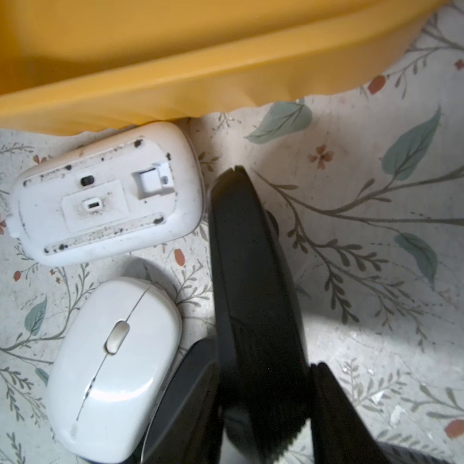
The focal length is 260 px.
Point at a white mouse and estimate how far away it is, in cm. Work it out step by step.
Location: (120, 345)
Opposite edges: (59, 349), (160, 386)
Span in pixels = sqrt((160 - 59)**2 + (386 - 349)**2) = 108 px
True span ~ 5.7 cm
Distance = focal length * true span / span in pixels = 260 * 5.7 / 108 = 13.7 cm
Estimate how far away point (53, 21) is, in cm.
15.4
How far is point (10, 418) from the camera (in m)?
0.195
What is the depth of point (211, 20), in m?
0.131
